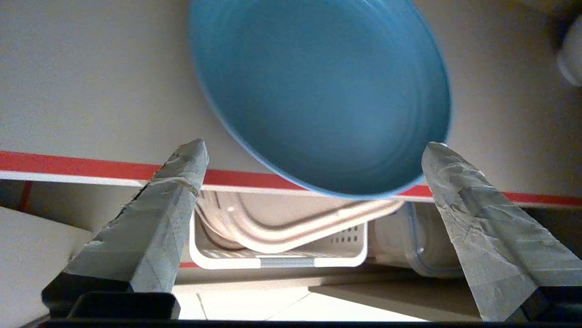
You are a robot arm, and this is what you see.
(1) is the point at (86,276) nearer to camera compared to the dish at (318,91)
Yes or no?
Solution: yes
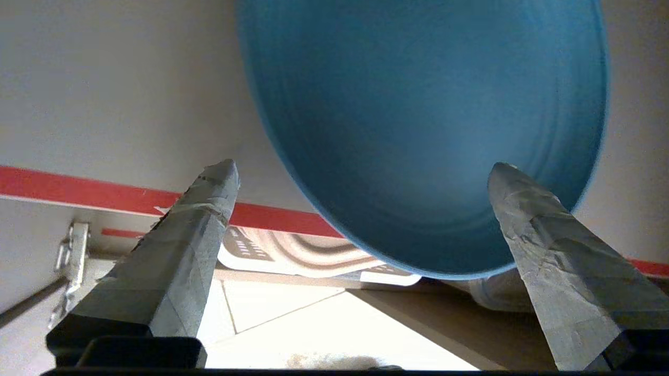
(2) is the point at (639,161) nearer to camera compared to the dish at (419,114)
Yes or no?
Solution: no
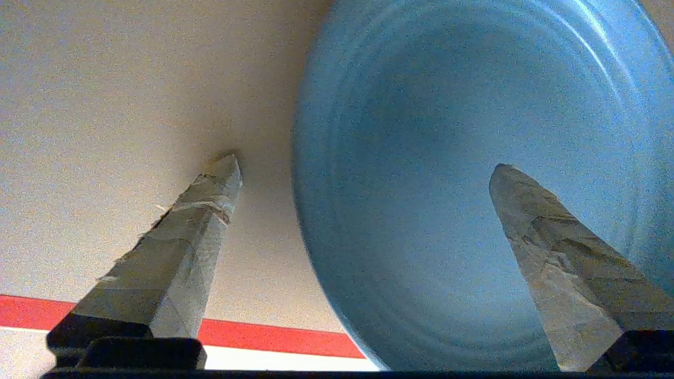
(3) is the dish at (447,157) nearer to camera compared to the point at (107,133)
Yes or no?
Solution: no
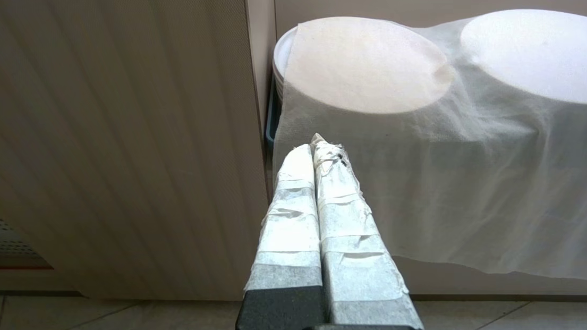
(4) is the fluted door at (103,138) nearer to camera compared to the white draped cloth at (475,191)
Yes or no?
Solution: yes
